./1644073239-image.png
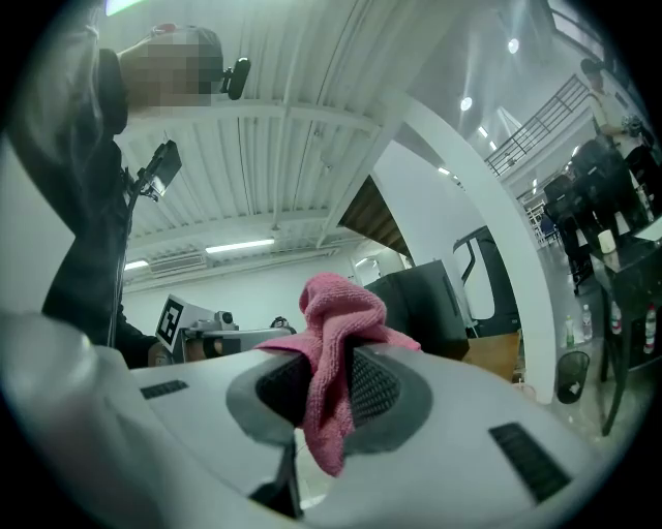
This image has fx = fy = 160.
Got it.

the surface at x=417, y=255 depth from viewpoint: 5.3 feet
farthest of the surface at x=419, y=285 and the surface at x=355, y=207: the surface at x=355, y=207
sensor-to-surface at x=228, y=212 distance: 7.2 feet
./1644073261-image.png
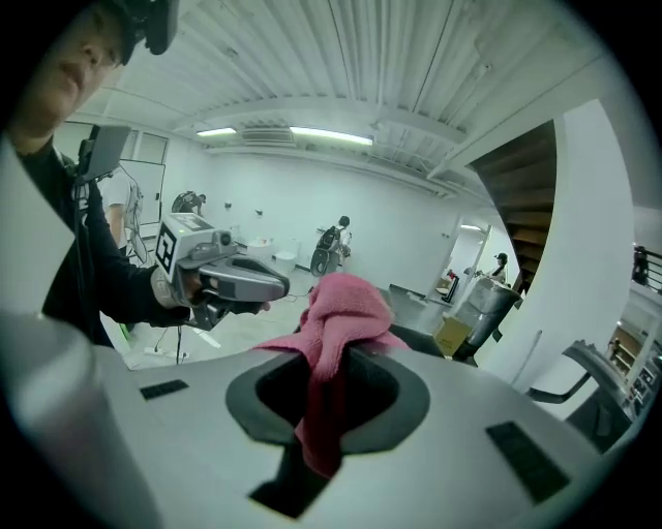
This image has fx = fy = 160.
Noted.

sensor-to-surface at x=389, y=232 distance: 10.6 feet
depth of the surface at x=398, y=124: 4.5 feet
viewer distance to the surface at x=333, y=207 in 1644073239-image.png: 8.7 feet
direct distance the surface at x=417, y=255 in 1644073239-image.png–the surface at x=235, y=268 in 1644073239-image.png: 11.5 feet
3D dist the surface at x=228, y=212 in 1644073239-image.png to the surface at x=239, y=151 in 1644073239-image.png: 3.6 feet
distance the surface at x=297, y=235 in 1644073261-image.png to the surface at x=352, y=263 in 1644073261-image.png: 4.8 feet
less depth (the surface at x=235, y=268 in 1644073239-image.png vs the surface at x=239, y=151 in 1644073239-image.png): the surface at x=239, y=151 in 1644073239-image.png
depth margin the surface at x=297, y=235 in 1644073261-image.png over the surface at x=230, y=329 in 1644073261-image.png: 6.7 feet
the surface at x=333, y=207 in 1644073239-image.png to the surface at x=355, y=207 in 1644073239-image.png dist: 1.5 feet
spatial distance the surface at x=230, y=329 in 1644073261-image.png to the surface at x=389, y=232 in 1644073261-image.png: 10.8 feet
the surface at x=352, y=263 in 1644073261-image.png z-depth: 11.7 feet
